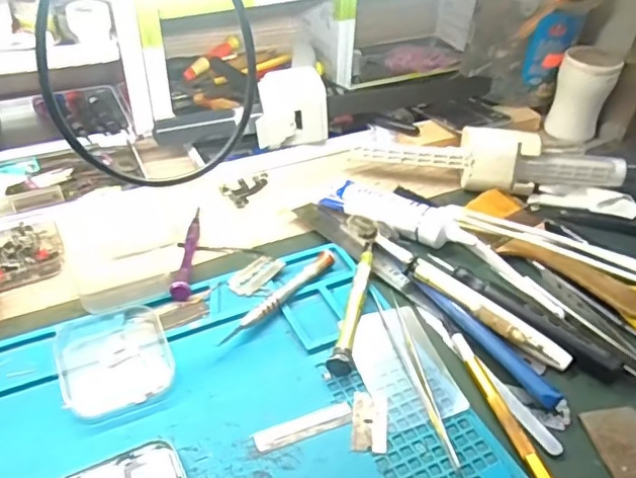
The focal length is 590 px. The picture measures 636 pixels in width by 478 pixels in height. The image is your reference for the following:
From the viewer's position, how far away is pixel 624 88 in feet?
1.896

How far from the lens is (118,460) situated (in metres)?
0.311

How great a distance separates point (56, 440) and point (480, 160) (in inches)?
14.82

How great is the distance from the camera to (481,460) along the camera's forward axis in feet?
1.069

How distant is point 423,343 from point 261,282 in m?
0.120

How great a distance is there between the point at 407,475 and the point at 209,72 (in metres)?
0.452

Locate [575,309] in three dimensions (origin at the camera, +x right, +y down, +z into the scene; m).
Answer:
(0.180, 0.049, 0.413)

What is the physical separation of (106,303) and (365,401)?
0.181m

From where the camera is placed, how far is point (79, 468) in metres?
0.306

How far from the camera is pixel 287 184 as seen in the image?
525mm

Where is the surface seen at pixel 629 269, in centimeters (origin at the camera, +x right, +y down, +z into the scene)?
(20.7, 2.1, 39.4)

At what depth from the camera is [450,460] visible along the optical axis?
32.3cm

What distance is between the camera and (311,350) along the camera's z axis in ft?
1.237

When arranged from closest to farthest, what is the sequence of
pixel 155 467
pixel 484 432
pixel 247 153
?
pixel 155 467, pixel 484 432, pixel 247 153

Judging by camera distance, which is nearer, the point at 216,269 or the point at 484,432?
the point at 484,432

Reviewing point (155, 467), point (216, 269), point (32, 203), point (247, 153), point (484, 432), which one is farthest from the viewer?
point (247, 153)

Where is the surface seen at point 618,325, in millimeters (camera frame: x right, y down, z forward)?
(207, 60, 408)

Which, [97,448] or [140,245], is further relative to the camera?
[140,245]

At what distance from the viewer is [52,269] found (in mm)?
430

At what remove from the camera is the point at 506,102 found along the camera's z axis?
2.094ft

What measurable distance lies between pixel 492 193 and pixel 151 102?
0.320 meters

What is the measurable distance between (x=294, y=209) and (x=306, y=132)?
0.089 metres

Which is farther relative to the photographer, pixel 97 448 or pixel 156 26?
pixel 156 26
